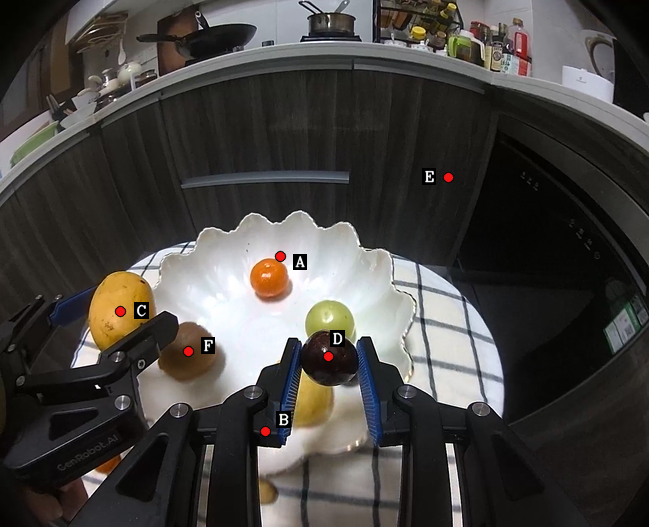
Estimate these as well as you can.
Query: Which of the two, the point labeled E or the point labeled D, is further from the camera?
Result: point labeled E
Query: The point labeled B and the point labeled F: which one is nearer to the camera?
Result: point labeled B
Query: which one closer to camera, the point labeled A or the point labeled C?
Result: point labeled C
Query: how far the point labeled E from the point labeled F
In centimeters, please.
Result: 76.7
